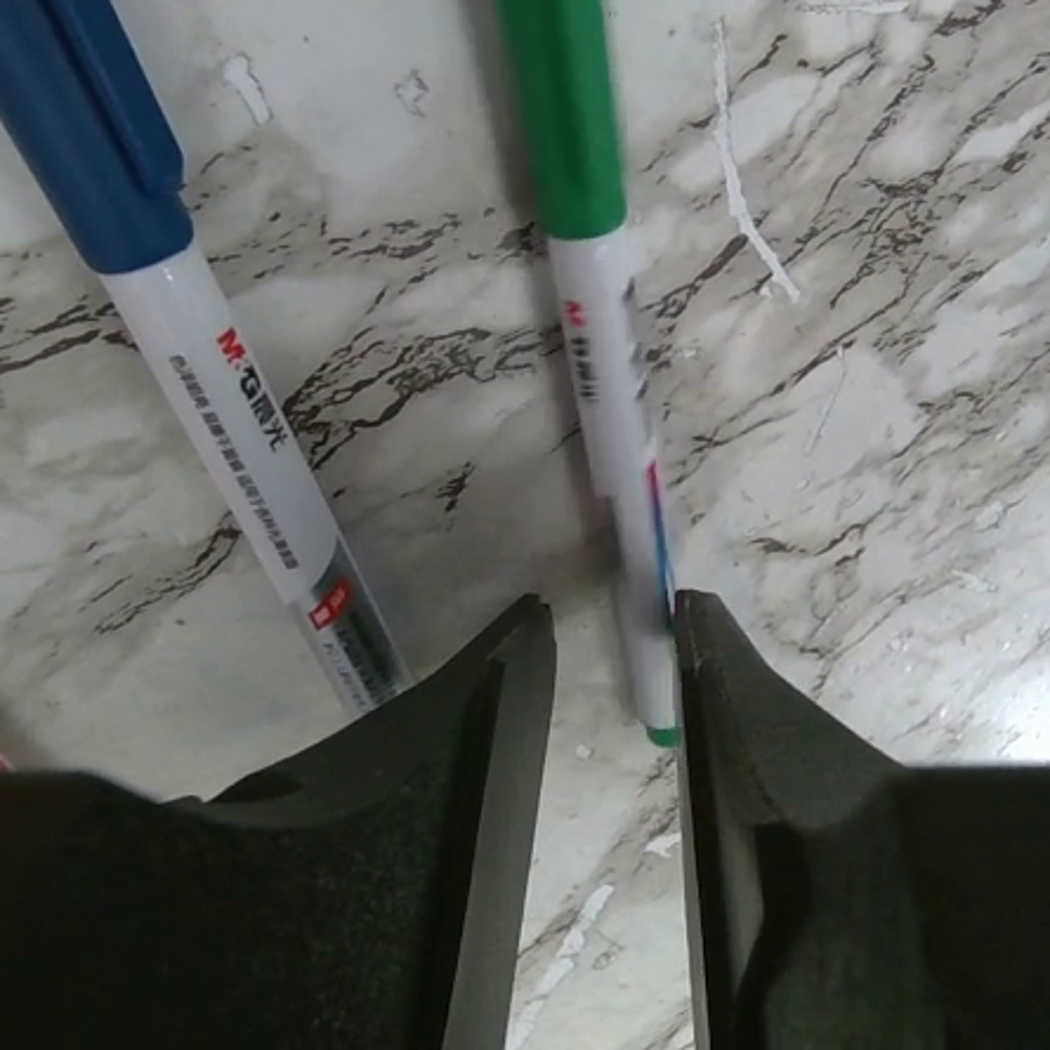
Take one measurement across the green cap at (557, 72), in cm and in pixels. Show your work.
Actual size ≈ 1.0 cm
Edge pixels: (515, 82), (607, 62)
Size in the image = sqrt((607 - 515)^2 + (82 - 62)^2) = 94 px
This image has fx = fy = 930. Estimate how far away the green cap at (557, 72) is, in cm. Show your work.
Distance = focal length * actual size / size in the image = 930 * 1.0 / 94 = 9.9 cm
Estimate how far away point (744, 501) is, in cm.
16.1
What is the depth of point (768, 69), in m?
0.122
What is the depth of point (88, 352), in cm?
10.1
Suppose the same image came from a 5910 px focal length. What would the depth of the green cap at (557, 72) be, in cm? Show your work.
Distance = focal length * actual size / size in the image = 5910 * 1.0 / 94 = 62.9 cm
